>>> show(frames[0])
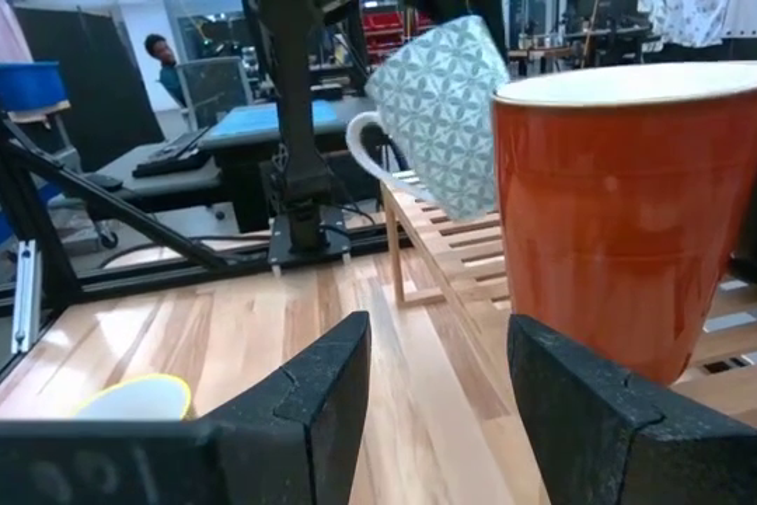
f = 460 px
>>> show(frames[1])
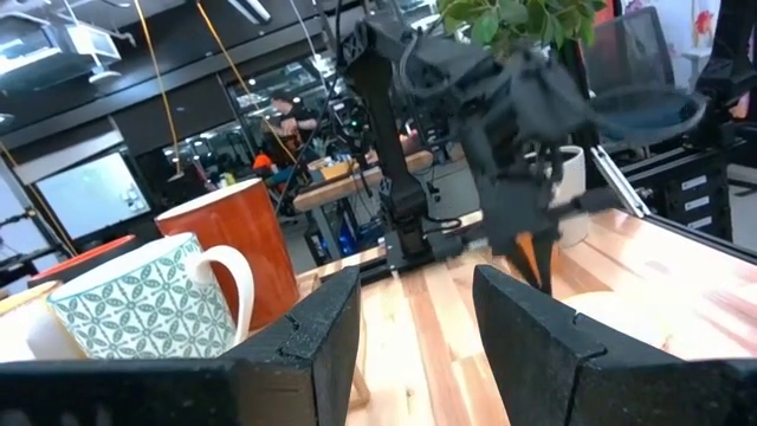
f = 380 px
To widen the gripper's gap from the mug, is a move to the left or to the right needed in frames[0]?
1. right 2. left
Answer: 2.
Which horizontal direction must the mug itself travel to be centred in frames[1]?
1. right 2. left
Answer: 1.
